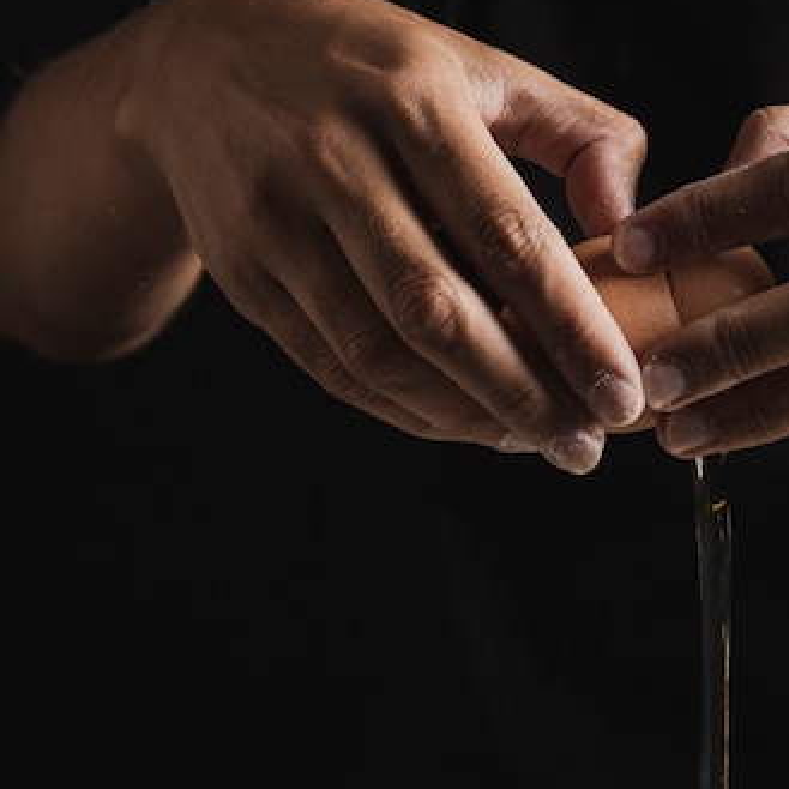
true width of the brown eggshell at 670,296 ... 4 centimetres
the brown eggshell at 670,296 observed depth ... 75 centimetres
